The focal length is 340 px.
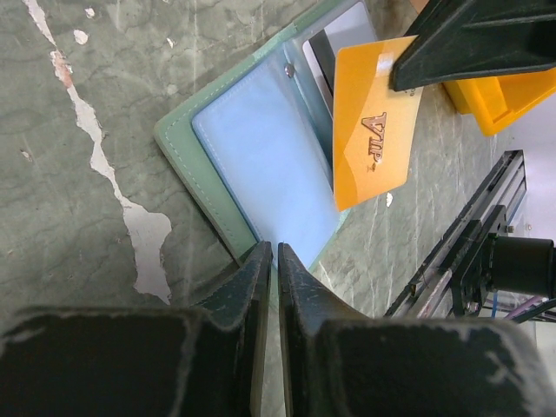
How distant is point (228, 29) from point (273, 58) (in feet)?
0.073

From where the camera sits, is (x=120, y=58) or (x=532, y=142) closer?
(x=120, y=58)

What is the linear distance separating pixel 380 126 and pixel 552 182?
581 millimetres

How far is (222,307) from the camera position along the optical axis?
0.078m

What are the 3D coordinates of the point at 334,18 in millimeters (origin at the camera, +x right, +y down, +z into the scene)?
(28, -94, 166)

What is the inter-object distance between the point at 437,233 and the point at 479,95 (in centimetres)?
12.3

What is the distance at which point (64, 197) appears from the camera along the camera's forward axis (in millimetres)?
101

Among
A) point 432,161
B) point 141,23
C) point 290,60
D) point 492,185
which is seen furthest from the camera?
point 492,185

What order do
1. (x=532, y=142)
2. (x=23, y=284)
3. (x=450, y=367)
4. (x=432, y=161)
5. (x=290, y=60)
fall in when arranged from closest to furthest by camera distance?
1. (x=450, y=367)
2. (x=23, y=284)
3. (x=290, y=60)
4. (x=432, y=161)
5. (x=532, y=142)

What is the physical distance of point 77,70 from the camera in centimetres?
10.3

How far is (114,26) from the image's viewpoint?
11.0 cm

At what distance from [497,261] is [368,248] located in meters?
0.235

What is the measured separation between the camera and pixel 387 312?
24.7 cm

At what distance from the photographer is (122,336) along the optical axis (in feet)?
0.107

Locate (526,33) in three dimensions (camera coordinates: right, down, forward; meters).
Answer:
(0.118, -0.084, 0.159)

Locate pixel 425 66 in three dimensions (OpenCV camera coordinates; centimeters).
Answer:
(6.8, -6.7, 15.6)

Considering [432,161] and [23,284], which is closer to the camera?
[23,284]

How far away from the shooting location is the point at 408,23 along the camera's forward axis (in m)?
0.264

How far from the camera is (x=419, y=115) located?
278 millimetres

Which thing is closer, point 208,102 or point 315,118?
point 208,102

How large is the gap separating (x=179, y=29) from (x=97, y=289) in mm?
98

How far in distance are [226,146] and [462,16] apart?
0.115m

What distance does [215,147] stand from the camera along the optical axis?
12.5 centimetres
